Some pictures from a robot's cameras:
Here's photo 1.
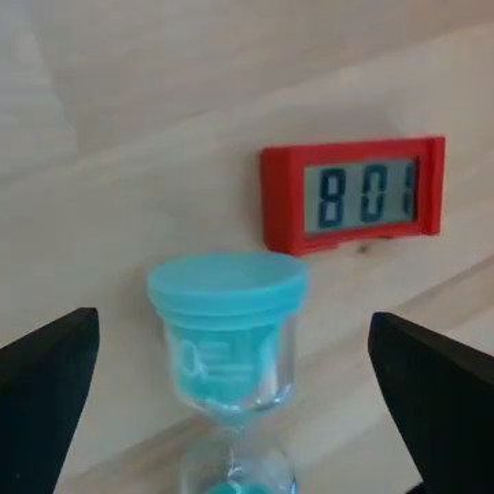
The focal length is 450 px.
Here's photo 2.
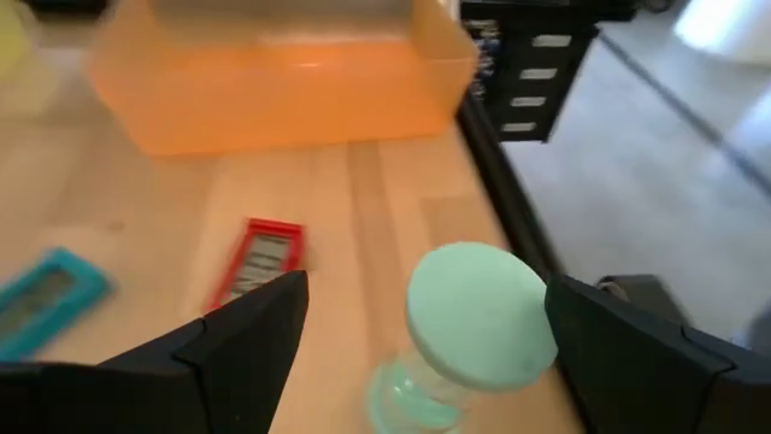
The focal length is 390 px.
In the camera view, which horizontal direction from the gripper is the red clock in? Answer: left
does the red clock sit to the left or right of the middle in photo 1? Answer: right
